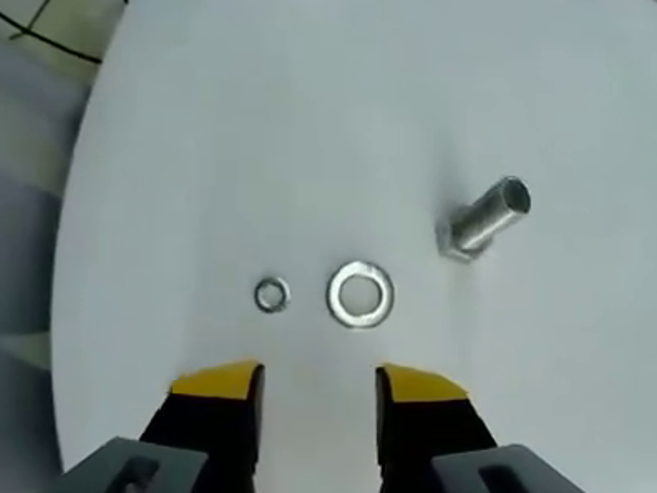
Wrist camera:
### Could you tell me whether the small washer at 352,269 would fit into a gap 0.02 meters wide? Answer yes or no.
No

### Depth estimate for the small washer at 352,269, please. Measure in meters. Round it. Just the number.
0.18

